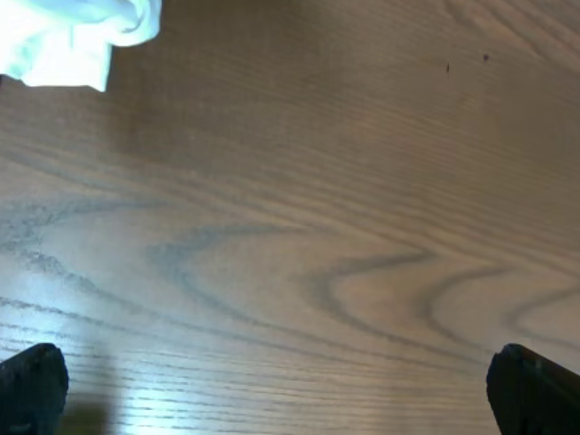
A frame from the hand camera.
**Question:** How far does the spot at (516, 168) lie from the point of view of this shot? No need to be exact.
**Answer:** About 388 mm.

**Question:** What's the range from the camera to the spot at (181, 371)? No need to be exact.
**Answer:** 308 mm or so.

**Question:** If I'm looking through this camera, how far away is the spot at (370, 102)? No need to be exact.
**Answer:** I'd say 331 mm.

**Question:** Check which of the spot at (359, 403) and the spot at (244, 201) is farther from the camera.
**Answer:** The spot at (359, 403) is further away.

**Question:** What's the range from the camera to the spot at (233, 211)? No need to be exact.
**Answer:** The spot at (233, 211) sits about 306 mm away.

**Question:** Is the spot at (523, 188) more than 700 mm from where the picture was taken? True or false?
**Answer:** False.

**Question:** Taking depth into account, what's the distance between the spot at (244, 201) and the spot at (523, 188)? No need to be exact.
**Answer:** About 248 mm.

